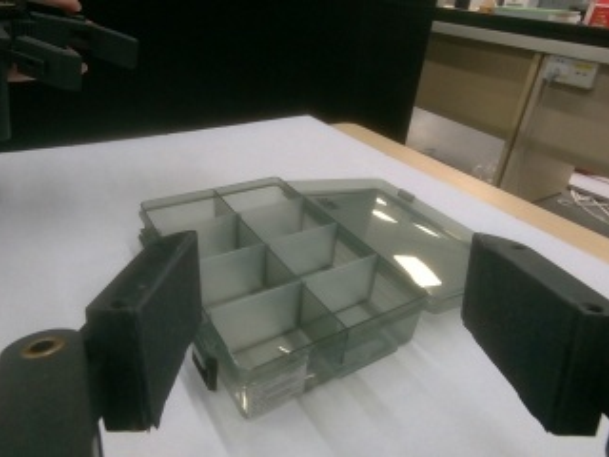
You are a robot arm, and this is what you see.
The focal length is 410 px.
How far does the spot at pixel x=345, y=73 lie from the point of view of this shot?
It's roughly 114.3 centimeters from the lens.
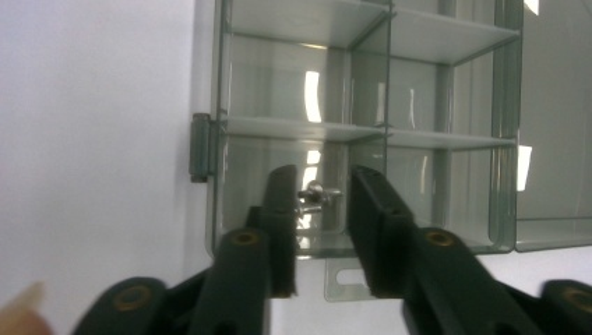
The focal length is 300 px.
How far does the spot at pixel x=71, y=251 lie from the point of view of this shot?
It's roughly 12.6 centimeters from the lens.
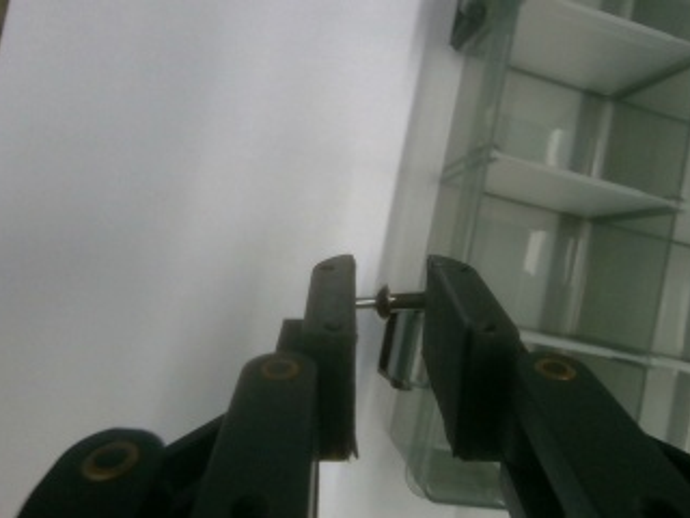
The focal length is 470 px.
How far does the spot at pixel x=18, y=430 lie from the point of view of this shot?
It's roughly 14.5 centimeters from the lens.
